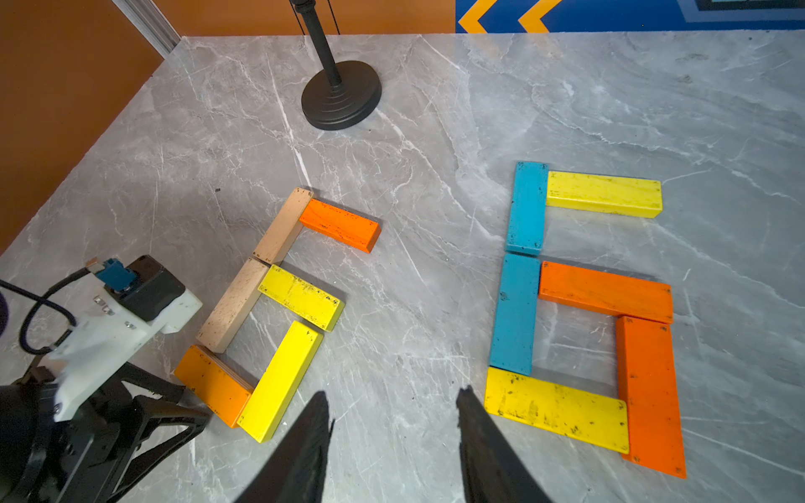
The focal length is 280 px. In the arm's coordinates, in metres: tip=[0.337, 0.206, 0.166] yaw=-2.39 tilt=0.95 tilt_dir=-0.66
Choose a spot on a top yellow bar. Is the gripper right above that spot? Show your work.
Top yellow bar: pixel (603, 193)
Where the gripper would land: (435, 403)
Gap right in the image ≈ 0.163 m
Gap up in the image ≈ 0.160 m
Image right, in the arm's axes = (cos(yaw), sin(yaw)) = (cos(-2.39), sin(-2.39)) = (-0.731, -0.683)
Image up, in the arm's axes = (-sin(yaw), cos(yaw)) = (0.683, -0.731)
Move = gap right × image right + gap up × image up = 0.163 × (-0.731, -0.683) + 0.160 × (0.683, -0.731) = (-0.010, -0.228) m
New position = tip + move = (0.337, 0.206) + (-0.010, -0.228) = (0.327, -0.022) m
Length of the move = √((-0.010)² + (-0.228)²) = 0.228 m
Lined up (within 0.02 m)? 0.228 ≥ 0.02, so no
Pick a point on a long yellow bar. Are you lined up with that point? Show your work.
Long yellow bar: pixel (283, 379)
Where the gripper would land: (435, 403)
Gap right in the image ≈ -0.131 m
Gap up in the image ≈ 0.016 m
Image right, in the arm's axes = (cos(yaw), sin(yaw)) = (cos(-2.39), sin(-2.39)) = (-0.731, -0.683)
Image up, in the arm's axes = (-sin(yaw), cos(yaw)) = (0.683, -0.731)
Move = gap right × image right + gap up × image up = -0.131 × (-0.731, -0.683) + 0.016 × (0.683, -0.731) = (0.107, 0.078) m
New position = tip + move = (0.337, 0.206) + (0.107, 0.078) = (0.444, 0.284) m
Length of the move = √(0.107² + 0.078²) = 0.132 m
Lined up (within 0.02 m)? 0.132 ≥ 0.02, so no
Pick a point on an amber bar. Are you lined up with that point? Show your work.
Amber bar: pixel (213, 382)
Where the gripper would land: (435, 403)
Gap right in the image ≈ -0.203 m
Gap up in the image ≈ 0.012 m
Image right, in the arm's axes = (cos(yaw), sin(yaw)) = (cos(-2.39), sin(-2.39)) = (-0.731, -0.683)
Image up, in the arm's axes = (-sin(yaw), cos(yaw)) = (0.683, -0.731)
Move = gap right × image right + gap up × image up = -0.203 × (-0.731, -0.683) + 0.012 × (0.683, -0.731) = (0.157, 0.130) m
New position = tip + move = (0.337, 0.206) + (0.157, 0.130) = (0.494, 0.336) m
Length of the move = √(0.157² + 0.130²) = 0.204 m
Lined up (within 0.02 m)? 0.204 ≥ 0.02, so no
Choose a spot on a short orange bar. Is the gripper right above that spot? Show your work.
Short orange bar: pixel (342, 224)
Where the gripper would land: (435, 403)
Gap right in the image ≈ -0.089 m
Gap up in the image ≈ 0.157 m
Image right, in the arm's axes = (cos(yaw), sin(yaw)) = (cos(-2.39), sin(-2.39)) = (-0.731, -0.683)
Image up, in the arm's axes = (-sin(yaw), cos(yaw)) = (0.683, -0.731)
Move = gap right × image right + gap up × image up = -0.089 × (-0.731, -0.683) + 0.157 × (0.683, -0.731) = (0.172, -0.054) m
New position = tip + move = (0.337, 0.206) + (0.172, -0.054) = (0.509, 0.152) m
Length of the move = √(0.172² + (-0.054)²) = 0.180 m
Lined up (within 0.02 m)? 0.180 ≥ 0.02, so no
